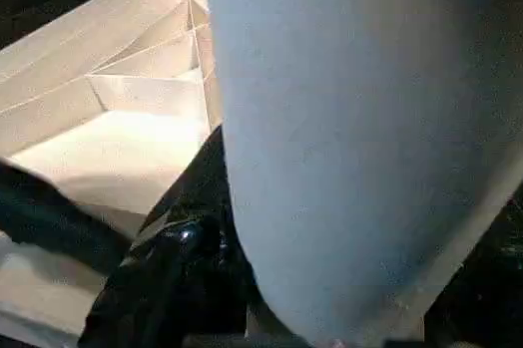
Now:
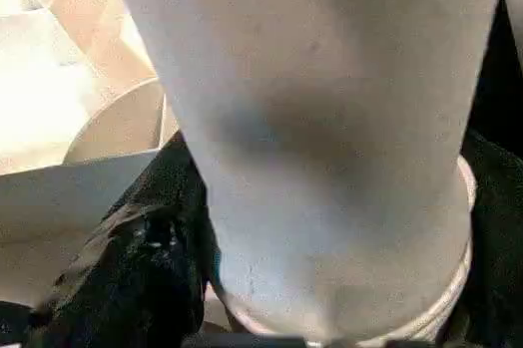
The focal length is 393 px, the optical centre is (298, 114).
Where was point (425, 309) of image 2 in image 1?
out of view
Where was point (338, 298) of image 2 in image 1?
out of view
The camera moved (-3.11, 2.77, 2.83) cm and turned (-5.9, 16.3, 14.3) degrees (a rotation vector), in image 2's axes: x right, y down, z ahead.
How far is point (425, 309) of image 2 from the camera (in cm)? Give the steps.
In image 1: out of view, so can't triangulate
Depth by eye ≈ 7.3 cm
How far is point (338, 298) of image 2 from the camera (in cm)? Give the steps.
In image 1: out of view, so can't triangulate
Depth by eye ≈ 7.0 cm
